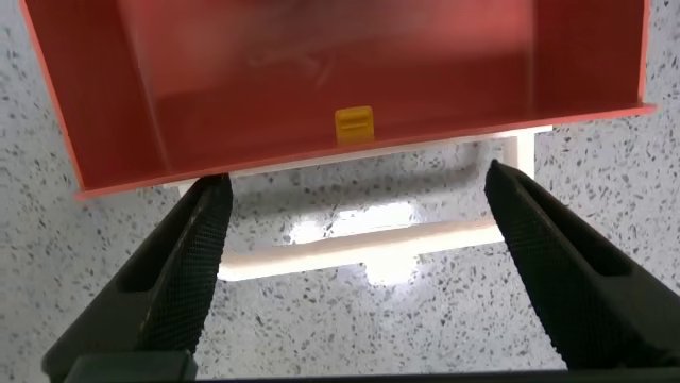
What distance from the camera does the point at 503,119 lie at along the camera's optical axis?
0.143 meters

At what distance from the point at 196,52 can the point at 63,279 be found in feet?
0.496

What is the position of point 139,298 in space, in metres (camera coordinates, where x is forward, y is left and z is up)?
(0.070, 0.040, -0.022)

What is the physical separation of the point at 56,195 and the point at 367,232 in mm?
171

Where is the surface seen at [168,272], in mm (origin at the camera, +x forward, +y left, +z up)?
(77, 37, -19)

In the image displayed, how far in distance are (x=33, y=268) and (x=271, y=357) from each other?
147 mm

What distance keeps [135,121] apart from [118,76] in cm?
2.1

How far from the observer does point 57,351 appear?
6.1 centimetres

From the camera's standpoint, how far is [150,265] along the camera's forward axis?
80mm

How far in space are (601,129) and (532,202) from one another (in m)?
0.134

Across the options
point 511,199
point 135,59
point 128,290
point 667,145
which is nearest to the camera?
point 128,290

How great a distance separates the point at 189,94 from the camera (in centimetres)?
17.1

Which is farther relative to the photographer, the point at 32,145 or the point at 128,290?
the point at 32,145

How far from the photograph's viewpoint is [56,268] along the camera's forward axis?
0.638 feet

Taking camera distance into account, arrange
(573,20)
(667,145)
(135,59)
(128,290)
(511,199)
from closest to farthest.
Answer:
(128,290), (511,199), (573,20), (135,59), (667,145)

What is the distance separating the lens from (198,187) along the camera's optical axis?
0.344 feet

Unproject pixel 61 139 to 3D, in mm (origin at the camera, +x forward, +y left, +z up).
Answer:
(178, 143, 26)

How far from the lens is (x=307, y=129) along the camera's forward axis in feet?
0.569

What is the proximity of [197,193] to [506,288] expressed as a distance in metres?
0.189

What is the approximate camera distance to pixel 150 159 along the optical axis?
0.529ft

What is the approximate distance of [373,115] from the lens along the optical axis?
176 mm

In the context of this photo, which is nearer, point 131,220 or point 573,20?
point 573,20
